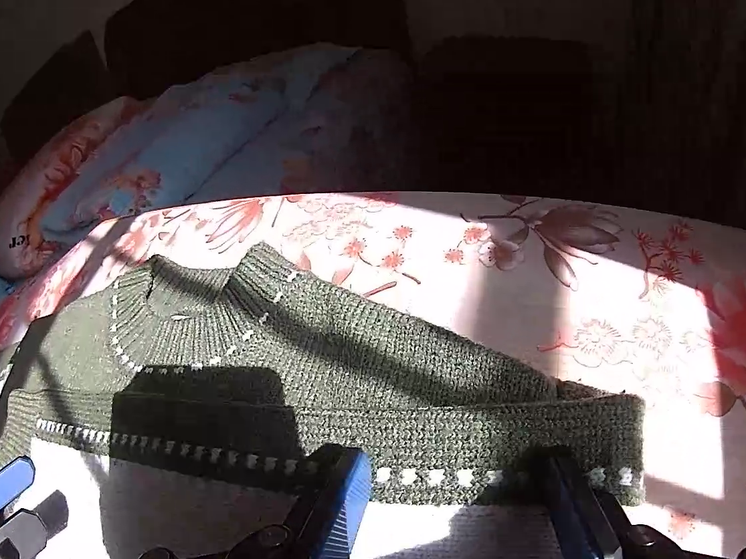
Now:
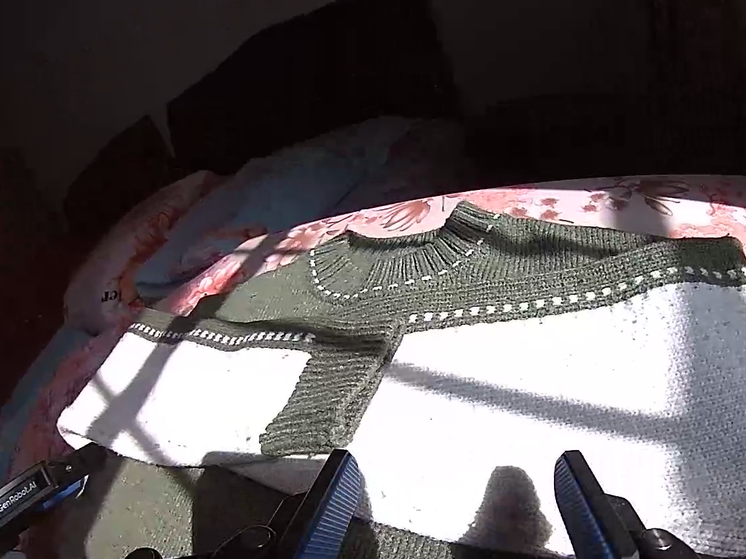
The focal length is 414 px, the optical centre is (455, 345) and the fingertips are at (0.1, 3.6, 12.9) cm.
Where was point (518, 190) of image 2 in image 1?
[371, 203]
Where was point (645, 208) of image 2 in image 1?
[540, 269]
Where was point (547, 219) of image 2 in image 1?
[379, 276]
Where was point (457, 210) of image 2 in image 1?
[248, 258]
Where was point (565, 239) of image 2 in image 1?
[368, 341]
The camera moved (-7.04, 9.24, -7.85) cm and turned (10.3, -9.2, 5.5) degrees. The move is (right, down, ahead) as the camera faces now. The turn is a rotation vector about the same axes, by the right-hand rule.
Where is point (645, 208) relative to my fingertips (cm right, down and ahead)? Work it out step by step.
Same point in image 1: (540, 269)
Lens distortion: too large to triangulate
Depth by eye ≈ 26.6 cm
Right of the camera ≈ 13.8 cm
Down from the camera ≈ -10.0 cm
From the fingertips = (right, down, depth) - fingertips = (13.8, -10.0, 26.6) - (0.1, 3.6, 12.9) = (13.7, -13.6, 13.7) cm
If I closed now, would that point be between the fingertips? no
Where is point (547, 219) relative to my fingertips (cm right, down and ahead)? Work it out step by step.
Same point in image 1: (379, 276)
Lens distortion: small
With the camera's turn undone = (379, 276) rotated by (-10.3, 9.2, -5.5) degrees = (444, 356)
Parallax in y = 356 - 219 = 137 px
Pixels from centre = 356 - 345 = 11 px
Depth = (focal length * move down - pixels from centre * move ahead) / parallax = (414 * 9.24 - 11 * (-7.85)) / 137 = (3825.36 - (-86.35)) / 137 = 3911.71 / 137 = 28.6 cm
Right of the camera ≈ 6.7 cm
Down from the camera ≈ -9.1 cm
From the fingertips = (right, down, depth) - fingertips = (6.7, -9.1, 28.6) - (0.1, 3.6, 12.9) = (6.6, -12.7, 15.7) cm
If I closed now, would that point be between the fingertips? no
